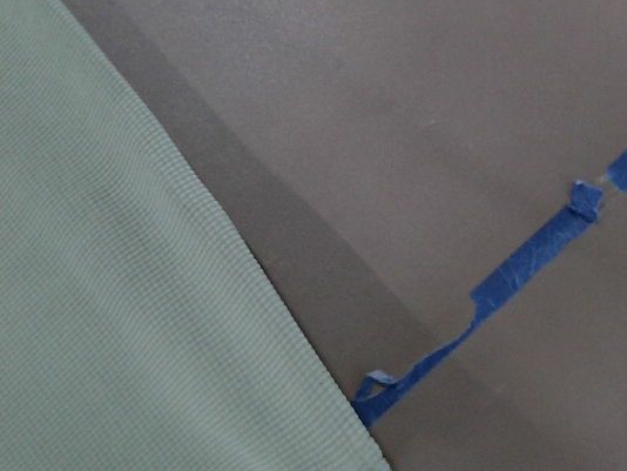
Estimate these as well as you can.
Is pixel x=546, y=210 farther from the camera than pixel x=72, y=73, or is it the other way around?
Pixel x=72, y=73
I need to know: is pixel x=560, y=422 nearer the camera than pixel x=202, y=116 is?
Yes
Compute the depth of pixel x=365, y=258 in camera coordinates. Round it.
Approx. 7 in
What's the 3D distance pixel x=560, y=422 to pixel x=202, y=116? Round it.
Approx. 6 in
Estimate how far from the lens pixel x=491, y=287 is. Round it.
Approx. 7 in
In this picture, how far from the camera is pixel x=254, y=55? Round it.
Approx. 8 in
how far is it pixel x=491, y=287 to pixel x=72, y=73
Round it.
Approx. 7 in
